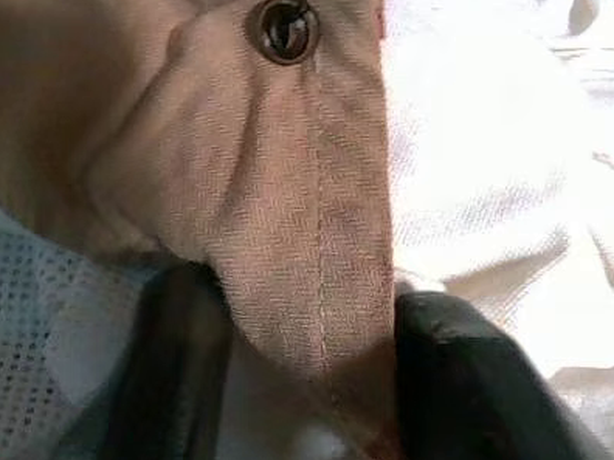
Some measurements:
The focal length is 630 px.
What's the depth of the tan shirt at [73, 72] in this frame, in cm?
8.9cm
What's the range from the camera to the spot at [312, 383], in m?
0.086m
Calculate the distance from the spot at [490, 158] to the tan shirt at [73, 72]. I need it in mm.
72mm
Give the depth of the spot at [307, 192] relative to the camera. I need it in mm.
84mm
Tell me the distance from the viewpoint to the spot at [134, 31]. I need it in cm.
9.0cm
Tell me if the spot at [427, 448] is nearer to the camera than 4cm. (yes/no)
no
